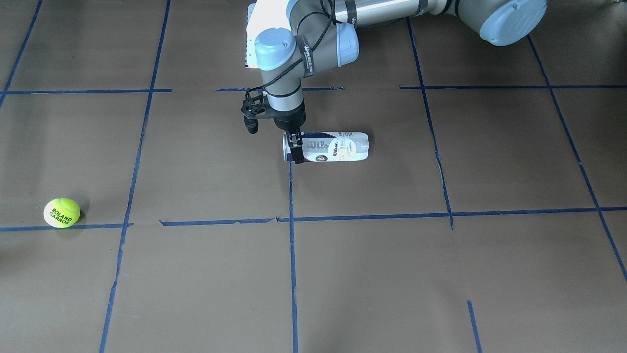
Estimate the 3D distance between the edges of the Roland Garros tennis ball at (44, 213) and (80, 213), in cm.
6.6
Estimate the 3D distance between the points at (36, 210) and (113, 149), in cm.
22.2
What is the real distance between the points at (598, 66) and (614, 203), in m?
0.48
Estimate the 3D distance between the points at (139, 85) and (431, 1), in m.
0.81
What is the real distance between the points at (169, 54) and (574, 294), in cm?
124.9
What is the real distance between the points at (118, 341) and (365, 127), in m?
0.78
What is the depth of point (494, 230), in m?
0.85
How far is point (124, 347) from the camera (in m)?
0.70
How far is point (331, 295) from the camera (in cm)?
76.9
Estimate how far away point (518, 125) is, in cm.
97.6
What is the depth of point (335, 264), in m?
0.79
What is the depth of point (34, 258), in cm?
77.0
